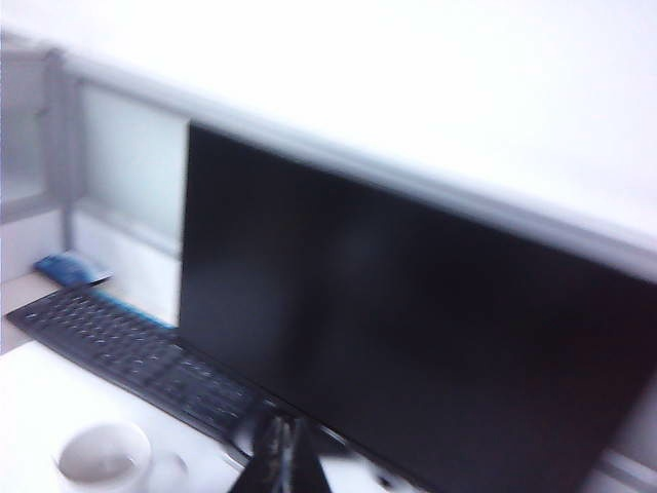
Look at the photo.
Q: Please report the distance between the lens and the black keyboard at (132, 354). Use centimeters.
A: 72.6 centimeters
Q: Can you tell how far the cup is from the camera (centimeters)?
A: 50.7 centimeters
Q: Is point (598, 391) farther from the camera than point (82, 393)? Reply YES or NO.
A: NO
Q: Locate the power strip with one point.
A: can't see any power strip
